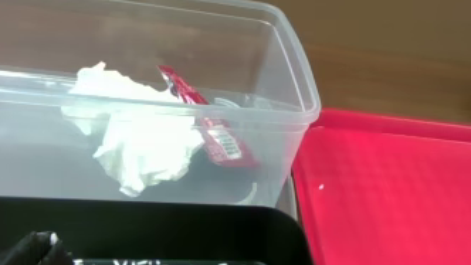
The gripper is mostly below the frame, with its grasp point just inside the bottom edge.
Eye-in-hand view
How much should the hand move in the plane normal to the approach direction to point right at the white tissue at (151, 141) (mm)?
You'd move 82 millimeters to the left and 72 millimeters down.
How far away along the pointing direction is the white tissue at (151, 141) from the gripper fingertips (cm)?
The white tissue at (151, 141) is 16.1 centimeters ahead.
